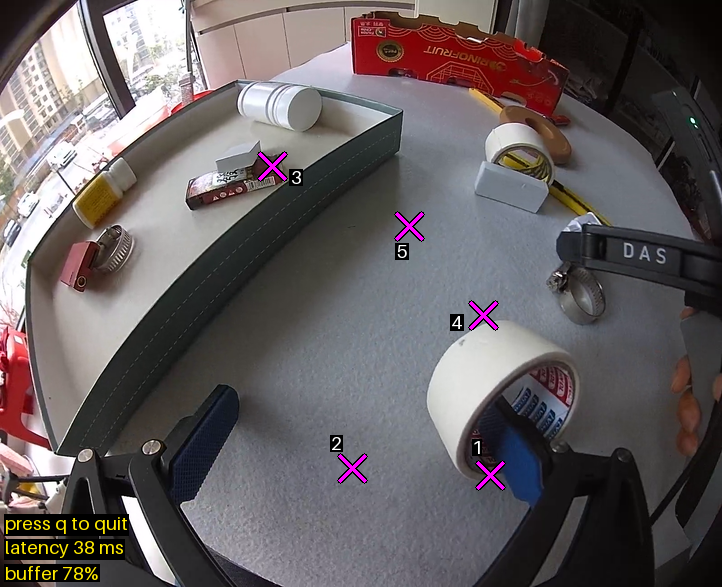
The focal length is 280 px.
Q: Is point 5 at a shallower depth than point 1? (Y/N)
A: N
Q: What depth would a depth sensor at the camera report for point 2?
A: 9.9 cm.
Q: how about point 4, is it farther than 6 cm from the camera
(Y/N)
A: Y
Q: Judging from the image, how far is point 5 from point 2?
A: Roughly 12.6 cm.
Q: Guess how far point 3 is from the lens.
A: It's 15.4 cm away.
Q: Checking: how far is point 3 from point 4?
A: roughly 15.1 cm
